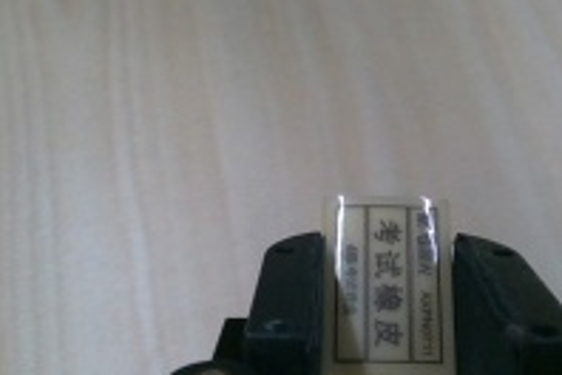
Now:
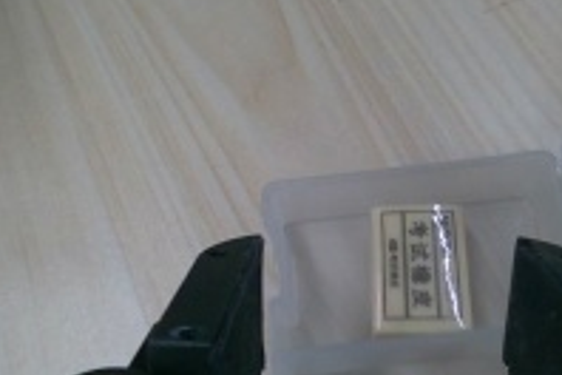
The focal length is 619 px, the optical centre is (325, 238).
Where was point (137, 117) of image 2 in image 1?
[530, 20]
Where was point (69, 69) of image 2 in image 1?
out of view
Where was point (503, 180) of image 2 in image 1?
out of view
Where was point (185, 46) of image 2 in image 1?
out of view
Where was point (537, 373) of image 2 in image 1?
on the gripper
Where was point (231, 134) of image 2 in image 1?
out of view
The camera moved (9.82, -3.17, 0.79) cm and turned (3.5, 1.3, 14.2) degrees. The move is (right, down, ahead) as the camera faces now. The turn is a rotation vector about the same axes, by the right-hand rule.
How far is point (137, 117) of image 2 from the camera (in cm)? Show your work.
In image 1: (530, 20)
Lens distortion: small
Without the rotation = (530, 20) rotated by (-3.5, -1.3, -14.2) degrees = (457, 22)
Parallax in x = 457 − 137 = 320 px
Pixels from centre = 457 − 325 = 132 px
Depth = (focal length × move right − pixels from centre × move ahead) ÷ parallax = (619 × 9.82 − 132 × 0.79) ÷ 320 = (6078.58 − 104.28) ÷ 320 = 5974.3 ÷ 320 = 18.7 cm
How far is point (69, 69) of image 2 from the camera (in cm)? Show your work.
In image 1: out of view, so can't triangulate
Depth ≈ 19.6 cm
